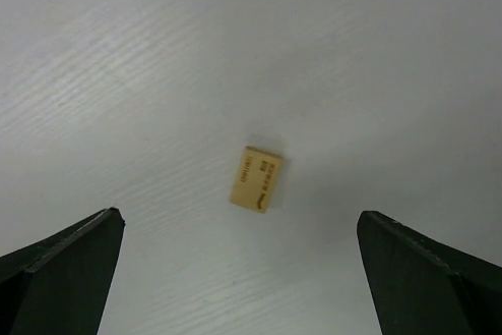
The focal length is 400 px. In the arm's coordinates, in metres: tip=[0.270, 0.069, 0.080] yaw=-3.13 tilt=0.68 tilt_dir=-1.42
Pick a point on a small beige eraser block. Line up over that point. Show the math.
Small beige eraser block: at (255, 182)
Going straight down, the gripper lands at: (254, 177)
Error right in the picture ≈ 0.000 m
Error up in the picture ≈ -0.004 m
Picture right, in the arm's axes = (cos(yaw), sin(yaw)) = (cos(-3.13), sin(-3.13)) = (-1.000, -0.012)
Picture up, in the arm's axes = (-sin(yaw), cos(yaw)) = (0.012, -1.000)
Move = error right × picture right + error up × picture up = 0.000 × (-1.000, -0.012) + (-0.004) × (0.012, -1.000) = (0.000, 0.004) m
Goal = tip + move = (0.270, 0.069) + (0.000, 0.004) = (0.270, 0.073) m
Distance to move = √(0.000² + 0.004²) = 0.004 m
Already lined up (within 0.02 m)? 0.004 < 0.02, so yes
